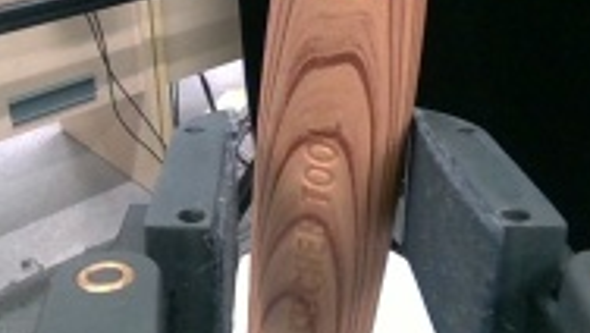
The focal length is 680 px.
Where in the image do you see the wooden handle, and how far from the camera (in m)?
[337,114], 0.096 m

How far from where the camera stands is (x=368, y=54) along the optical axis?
9.5 centimetres

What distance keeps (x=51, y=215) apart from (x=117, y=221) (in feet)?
0.583

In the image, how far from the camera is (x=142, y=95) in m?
1.629

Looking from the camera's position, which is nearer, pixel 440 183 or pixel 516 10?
pixel 440 183

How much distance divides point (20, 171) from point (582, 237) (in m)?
1.433

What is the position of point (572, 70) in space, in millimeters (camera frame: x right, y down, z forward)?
(471, -164, 1182)

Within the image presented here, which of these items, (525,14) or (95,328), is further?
(525,14)

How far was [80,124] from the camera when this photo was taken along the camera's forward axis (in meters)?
1.947

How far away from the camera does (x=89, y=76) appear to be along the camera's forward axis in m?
1.506

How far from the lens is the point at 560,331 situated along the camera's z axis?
71mm

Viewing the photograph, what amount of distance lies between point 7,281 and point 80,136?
1.978ft

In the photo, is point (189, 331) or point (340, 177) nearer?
point (189, 331)

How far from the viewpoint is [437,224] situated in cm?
9.2

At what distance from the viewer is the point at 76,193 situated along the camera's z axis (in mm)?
1794

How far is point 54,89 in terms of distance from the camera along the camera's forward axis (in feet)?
4.792

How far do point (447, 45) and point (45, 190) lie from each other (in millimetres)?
1115

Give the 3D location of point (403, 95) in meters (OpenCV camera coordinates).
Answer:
(0.015, -0.010, 0.098)
